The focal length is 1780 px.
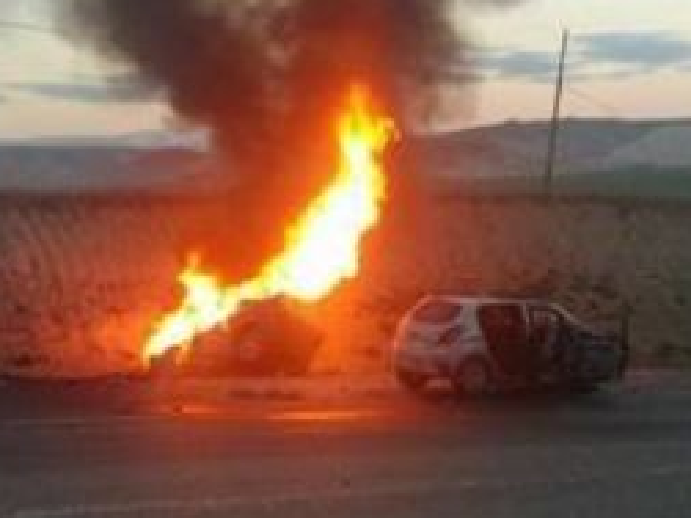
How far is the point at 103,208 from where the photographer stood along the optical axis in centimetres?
3400

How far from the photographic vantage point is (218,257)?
23.0 metres

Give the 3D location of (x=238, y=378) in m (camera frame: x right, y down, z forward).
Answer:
(-1.34, 1.50, 22.26)

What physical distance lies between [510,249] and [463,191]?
10.6 feet

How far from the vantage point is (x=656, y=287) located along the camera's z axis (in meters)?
34.8

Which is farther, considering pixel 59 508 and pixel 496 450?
pixel 496 450

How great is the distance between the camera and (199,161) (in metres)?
25.2

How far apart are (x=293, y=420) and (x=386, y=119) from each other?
7.24 m

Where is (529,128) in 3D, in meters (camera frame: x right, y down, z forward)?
(5.71, -4.05, 55.08)

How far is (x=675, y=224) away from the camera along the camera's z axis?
38.7 metres

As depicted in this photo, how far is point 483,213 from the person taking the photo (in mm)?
37312

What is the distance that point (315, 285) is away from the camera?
74.5 ft

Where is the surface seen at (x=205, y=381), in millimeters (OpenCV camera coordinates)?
(-1714, 1496, 21713)

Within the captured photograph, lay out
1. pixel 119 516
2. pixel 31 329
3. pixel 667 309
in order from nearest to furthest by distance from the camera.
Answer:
1. pixel 119 516
2. pixel 31 329
3. pixel 667 309

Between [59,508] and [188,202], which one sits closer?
[59,508]

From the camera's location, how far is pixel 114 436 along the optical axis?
14198mm

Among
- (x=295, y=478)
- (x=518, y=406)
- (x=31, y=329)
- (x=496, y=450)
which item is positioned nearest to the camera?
(x=295, y=478)

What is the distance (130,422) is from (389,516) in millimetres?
5739

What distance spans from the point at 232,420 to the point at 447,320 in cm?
466

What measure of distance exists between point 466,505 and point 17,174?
44.4 meters

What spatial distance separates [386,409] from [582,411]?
6.78ft

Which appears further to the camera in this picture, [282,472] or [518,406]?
[518,406]

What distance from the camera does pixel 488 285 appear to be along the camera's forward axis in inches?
1337
